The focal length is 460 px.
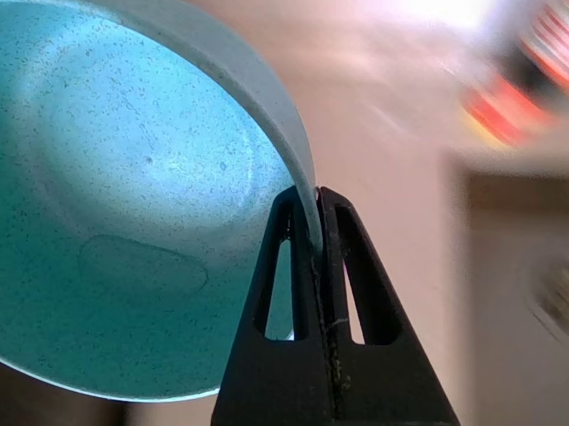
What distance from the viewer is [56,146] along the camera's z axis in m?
0.161

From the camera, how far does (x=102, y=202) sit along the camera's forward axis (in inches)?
7.03

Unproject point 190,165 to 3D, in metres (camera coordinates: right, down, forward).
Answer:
(-0.035, -0.018, 0.171)

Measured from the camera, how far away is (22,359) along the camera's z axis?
0.148 m

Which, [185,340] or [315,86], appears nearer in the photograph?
[185,340]

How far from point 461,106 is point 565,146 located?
0.108m

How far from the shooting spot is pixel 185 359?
16.3 centimetres

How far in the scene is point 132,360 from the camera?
163mm

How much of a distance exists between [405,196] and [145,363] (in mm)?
384

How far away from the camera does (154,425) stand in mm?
413

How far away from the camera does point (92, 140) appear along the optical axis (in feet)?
0.536

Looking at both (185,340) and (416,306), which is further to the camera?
(416,306)

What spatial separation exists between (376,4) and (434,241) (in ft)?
0.770

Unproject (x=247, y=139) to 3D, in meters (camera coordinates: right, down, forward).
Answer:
(-0.013, -0.025, 0.160)

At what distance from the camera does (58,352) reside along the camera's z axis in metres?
0.157

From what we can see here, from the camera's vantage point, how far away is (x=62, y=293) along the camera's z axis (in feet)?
0.555

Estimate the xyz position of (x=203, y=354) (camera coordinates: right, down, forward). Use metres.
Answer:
(-0.029, 0.051, 0.163)

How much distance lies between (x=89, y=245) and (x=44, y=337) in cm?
4.0

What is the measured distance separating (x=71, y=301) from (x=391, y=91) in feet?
1.331

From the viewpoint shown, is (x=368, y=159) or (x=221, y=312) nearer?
(x=221, y=312)

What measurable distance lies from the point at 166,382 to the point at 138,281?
0.145ft
